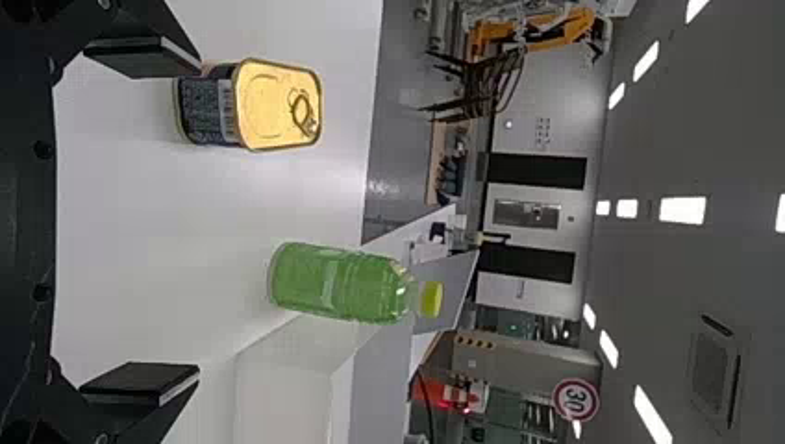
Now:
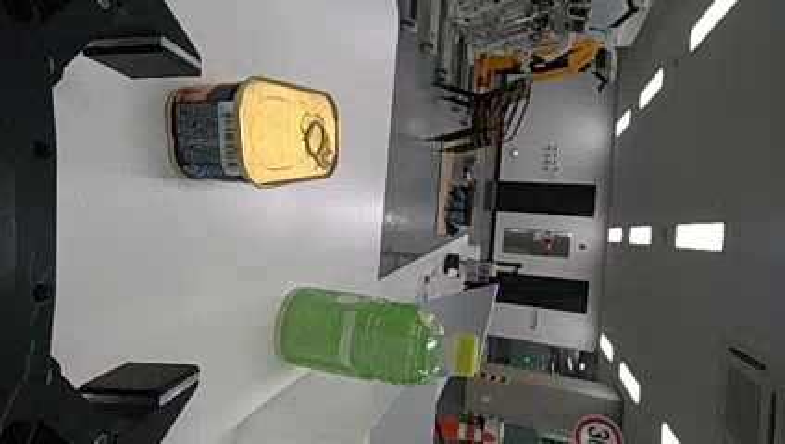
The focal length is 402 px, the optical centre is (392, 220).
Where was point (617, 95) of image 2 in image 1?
[612, 66]
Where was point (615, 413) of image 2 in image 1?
[594, 377]
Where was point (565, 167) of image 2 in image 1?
[557, 139]
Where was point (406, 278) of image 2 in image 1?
[392, 243]
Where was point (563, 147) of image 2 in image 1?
[556, 118]
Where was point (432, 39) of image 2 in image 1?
[425, 6]
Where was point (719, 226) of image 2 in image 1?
[701, 200]
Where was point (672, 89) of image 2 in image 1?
[666, 63]
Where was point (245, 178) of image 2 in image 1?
[241, 144]
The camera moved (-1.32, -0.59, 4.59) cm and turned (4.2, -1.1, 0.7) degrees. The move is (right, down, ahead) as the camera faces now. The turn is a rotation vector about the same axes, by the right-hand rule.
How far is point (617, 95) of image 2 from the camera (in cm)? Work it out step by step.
In image 1: (612, 66)
Lens distortion: small
Corrected for the turn = (612, 66) rotated by (-4.2, 1.1, -0.7) degrees = (615, 95)
Shift in x = 615 - 617 = -2 px, too small to triangulate
Depth by eye ~ 724.1 cm
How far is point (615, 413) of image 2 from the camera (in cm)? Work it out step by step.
In image 1: (594, 377)
Lens distortion: small
Corrected for the turn = (594, 377) rotated by (-4.2, 1.1, -0.7) degrees = (613, 411)
Shift in x = 613 - 615 = -2 px, too small to triangulate
Depth by eye ~ 636.5 cm
